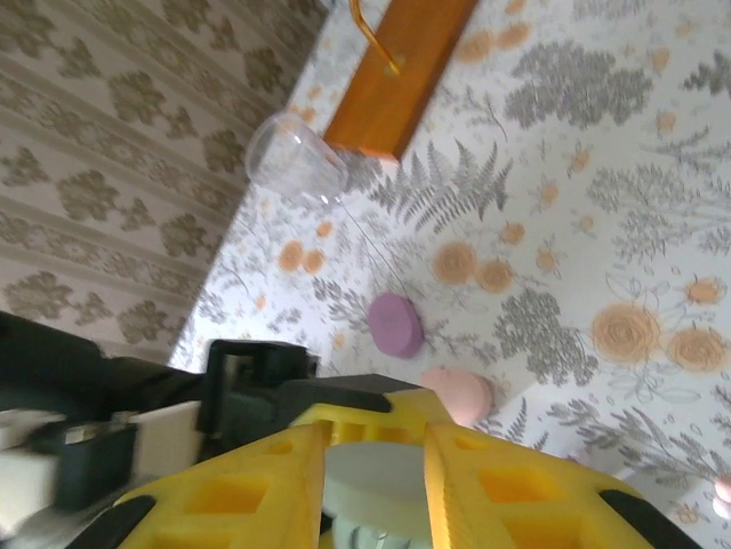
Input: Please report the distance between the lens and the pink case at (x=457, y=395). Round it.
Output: 34cm.
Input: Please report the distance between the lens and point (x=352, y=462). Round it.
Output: 13cm.
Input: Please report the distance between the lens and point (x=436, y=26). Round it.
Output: 49cm.
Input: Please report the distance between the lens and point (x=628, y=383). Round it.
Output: 30cm.
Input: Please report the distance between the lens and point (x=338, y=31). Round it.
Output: 62cm.
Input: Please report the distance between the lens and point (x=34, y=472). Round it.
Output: 11cm.
